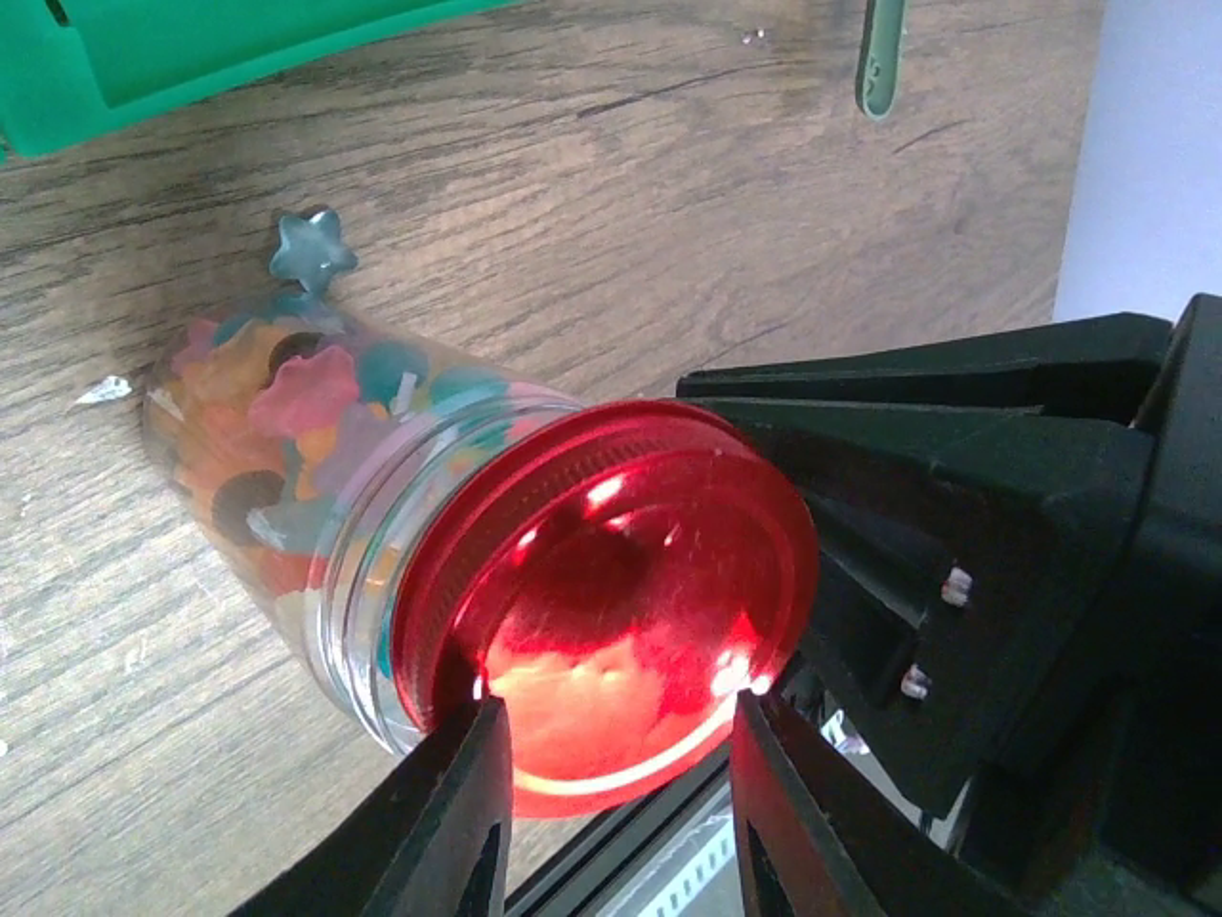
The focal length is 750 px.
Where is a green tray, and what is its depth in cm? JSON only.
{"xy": [90, 67], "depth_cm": 11.9}
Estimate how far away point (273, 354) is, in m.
0.149
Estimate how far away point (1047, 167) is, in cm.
47.3
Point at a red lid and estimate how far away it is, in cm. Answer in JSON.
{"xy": [613, 581], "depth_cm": 9.9}
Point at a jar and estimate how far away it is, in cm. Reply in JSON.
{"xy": [451, 533], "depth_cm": 9.2}
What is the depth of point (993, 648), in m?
0.093
